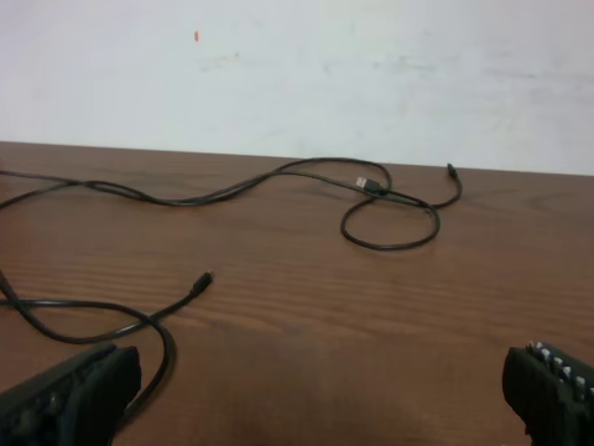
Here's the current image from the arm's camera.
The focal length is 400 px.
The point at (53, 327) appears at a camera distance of 32.4 cm.
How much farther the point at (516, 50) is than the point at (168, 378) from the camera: 22.4 cm.
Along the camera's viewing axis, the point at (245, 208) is 48.6 cm out.
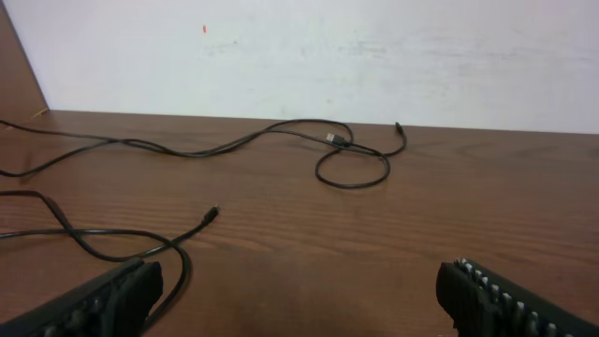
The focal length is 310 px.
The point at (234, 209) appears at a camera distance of 37.4 cm.
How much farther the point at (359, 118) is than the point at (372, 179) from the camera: 16.8 cm.
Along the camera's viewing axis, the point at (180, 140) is 52.4 cm out.
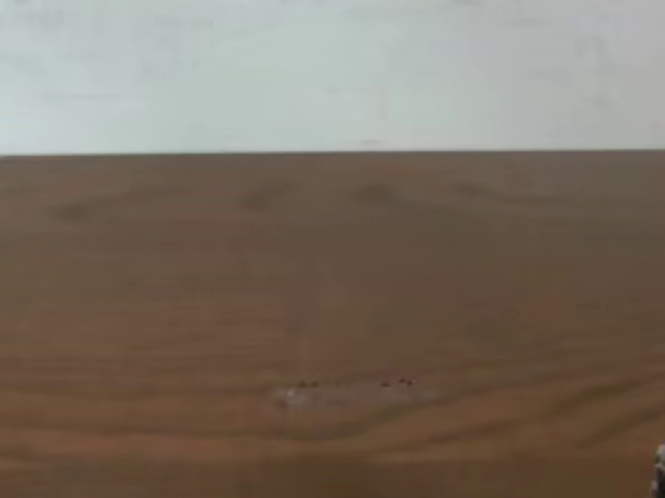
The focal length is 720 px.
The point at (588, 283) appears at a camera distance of 46.1 cm.
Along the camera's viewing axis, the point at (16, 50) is 55.5 cm out.
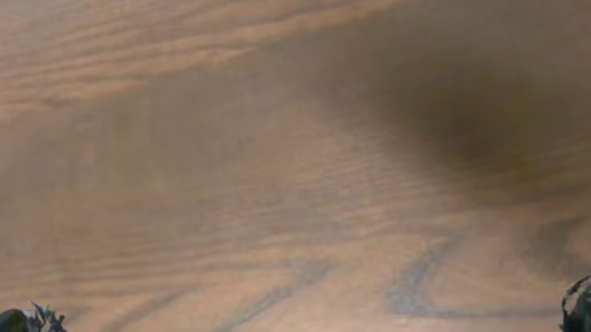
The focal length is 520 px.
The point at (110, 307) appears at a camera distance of 39.4 cm.
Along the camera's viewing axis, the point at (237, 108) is 41.4 cm out.
